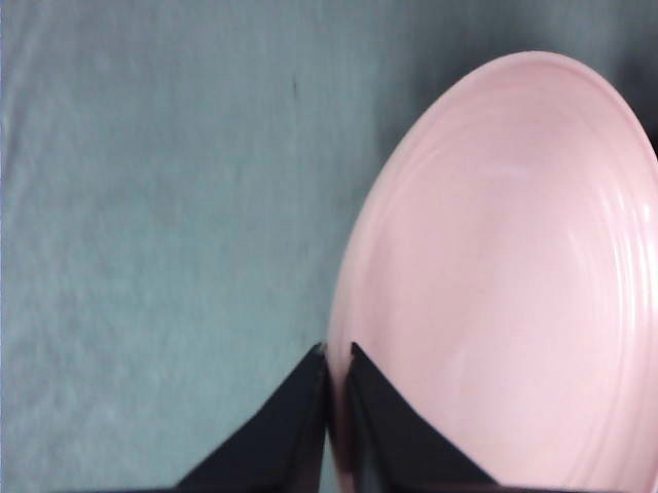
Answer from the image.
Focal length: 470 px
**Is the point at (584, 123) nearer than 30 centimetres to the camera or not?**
yes

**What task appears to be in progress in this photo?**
The gripper appears to be grasping or handling a pink, plate-like item by its rim.

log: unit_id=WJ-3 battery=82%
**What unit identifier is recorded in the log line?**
The recorded unit identifier is WJ-3.

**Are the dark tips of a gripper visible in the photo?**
Yes, the dark gripper tips are visible at the bottom of the photo.

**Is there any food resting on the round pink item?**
No, there is none.

